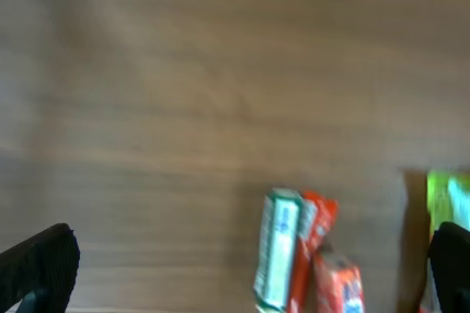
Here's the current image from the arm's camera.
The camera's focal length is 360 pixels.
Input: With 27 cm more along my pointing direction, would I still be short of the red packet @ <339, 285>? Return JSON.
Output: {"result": false}
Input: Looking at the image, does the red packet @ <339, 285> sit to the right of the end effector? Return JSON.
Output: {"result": true}
